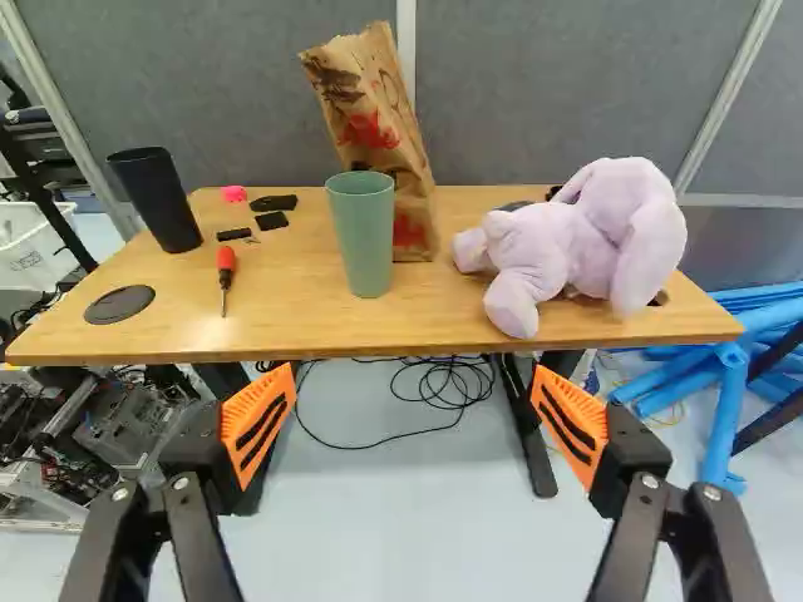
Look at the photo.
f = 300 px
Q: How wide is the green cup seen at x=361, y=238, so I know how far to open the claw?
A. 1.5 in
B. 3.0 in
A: B
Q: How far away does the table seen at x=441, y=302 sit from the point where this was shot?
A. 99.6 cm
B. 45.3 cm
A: B
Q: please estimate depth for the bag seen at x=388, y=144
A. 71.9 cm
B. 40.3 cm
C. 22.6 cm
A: B
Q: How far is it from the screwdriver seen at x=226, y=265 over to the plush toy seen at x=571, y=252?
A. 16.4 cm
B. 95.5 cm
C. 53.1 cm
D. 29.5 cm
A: C
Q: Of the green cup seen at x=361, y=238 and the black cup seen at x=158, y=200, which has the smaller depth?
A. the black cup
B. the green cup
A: B
